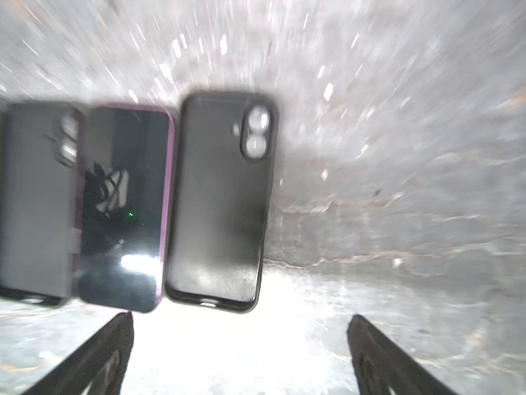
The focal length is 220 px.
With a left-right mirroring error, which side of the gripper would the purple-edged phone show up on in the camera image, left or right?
Right
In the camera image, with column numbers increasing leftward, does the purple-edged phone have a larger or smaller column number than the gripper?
Larger
